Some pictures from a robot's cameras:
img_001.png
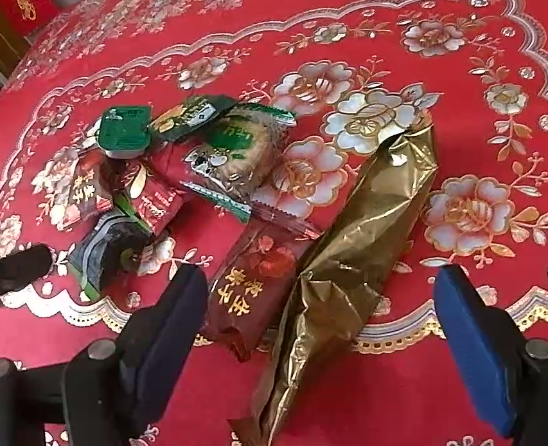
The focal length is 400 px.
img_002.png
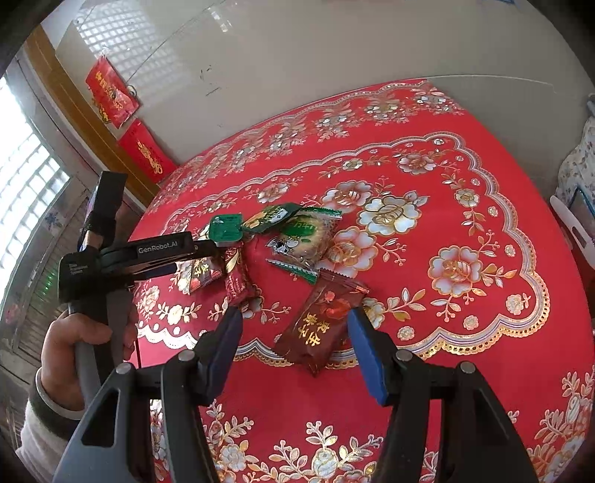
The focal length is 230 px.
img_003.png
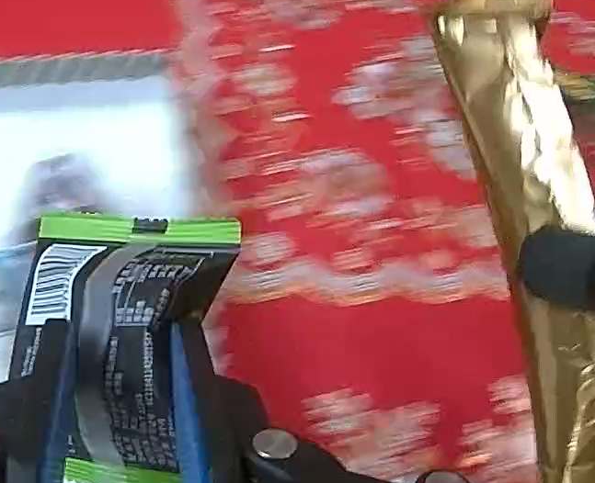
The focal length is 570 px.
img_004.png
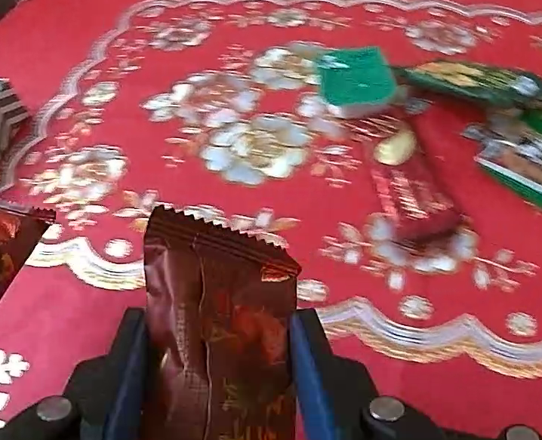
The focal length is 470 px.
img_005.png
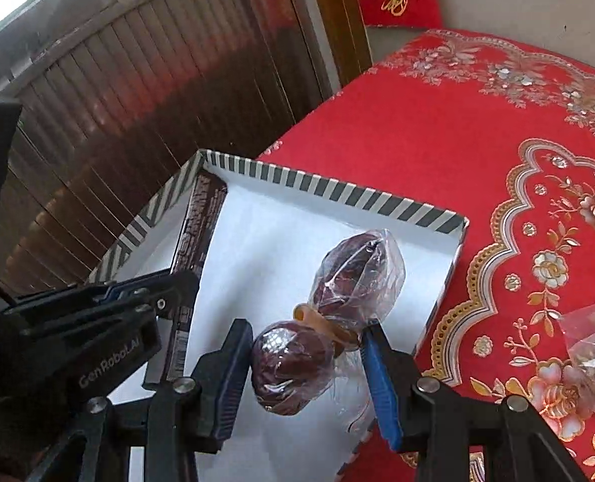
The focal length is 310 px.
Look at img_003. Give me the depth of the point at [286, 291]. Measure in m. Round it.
Its depth is about 0.27 m.
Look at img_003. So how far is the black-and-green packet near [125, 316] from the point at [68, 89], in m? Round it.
Estimated: 0.19 m.
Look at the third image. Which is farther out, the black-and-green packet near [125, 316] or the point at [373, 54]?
Looks like the point at [373, 54].
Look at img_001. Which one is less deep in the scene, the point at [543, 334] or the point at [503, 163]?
The point at [543, 334] is nearer the lens.
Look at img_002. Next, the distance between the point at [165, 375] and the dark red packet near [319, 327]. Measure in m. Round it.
Somewhere around 0.12 m.
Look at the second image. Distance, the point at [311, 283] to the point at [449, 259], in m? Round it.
I'd say 0.12 m.
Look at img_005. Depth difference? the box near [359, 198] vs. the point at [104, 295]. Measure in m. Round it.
About 0.04 m.
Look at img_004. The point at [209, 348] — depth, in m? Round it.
Roughly 0.11 m from the viewpoint.
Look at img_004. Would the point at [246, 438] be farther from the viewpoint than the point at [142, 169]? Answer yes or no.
No
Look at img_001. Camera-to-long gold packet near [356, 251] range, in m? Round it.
About 0.18 m.
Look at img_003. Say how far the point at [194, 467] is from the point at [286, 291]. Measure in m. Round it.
It comes to 0.19 m.
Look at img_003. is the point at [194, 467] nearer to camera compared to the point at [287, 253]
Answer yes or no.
Yes
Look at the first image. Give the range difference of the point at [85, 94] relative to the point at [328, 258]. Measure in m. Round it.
The gap is 0.22 m.
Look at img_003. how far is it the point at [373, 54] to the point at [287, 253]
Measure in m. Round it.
Best guess: 0.17 m.
